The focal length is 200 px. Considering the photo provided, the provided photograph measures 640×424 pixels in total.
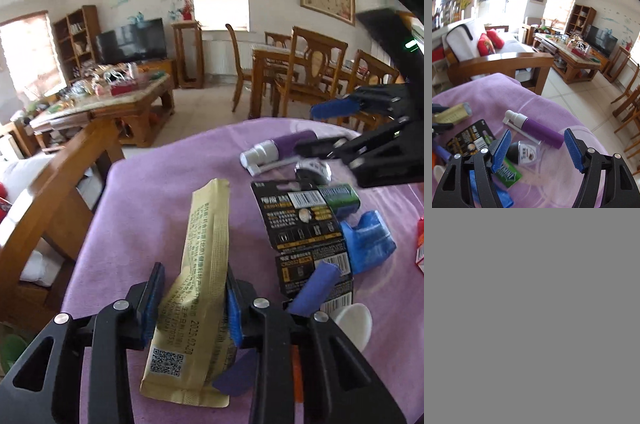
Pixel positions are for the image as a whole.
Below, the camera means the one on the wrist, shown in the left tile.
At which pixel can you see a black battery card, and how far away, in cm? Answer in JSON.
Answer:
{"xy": [300, 218], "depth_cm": 13.7}

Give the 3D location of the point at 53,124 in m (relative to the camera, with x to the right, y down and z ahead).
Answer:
(-1.498, -0.877, 1.359)

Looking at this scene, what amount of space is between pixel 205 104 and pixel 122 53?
77.27 inches

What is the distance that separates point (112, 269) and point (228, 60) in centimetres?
345.7

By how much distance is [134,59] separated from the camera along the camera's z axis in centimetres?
246.7

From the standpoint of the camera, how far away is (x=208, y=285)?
91 mm

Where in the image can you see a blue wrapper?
(368,241)

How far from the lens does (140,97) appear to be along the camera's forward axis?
1.273 m

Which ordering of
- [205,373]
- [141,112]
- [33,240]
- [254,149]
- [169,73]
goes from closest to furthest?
1. [205,373]
2. [254,149]
3. [33,240]
4. [141,112]
5. [169,73]

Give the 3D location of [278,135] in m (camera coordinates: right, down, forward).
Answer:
(0.089, -0.101, 0.244)

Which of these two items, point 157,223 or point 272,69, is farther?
point 272,69

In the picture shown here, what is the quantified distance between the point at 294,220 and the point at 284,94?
5.232 ft

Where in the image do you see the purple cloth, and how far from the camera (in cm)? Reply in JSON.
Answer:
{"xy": [163, 182], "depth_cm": 18.9}

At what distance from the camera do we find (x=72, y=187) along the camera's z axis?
1.961 ft

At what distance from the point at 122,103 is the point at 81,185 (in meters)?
0.875

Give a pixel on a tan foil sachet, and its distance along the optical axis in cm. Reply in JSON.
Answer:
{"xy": [199, 271], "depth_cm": 9.6}

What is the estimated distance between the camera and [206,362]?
72 mm

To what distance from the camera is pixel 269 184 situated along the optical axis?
0.162 metres

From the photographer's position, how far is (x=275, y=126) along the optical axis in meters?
0.260

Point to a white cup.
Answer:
(355,326)

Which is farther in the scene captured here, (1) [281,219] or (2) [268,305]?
(1) [281,219]

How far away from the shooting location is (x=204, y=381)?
0.220 feet
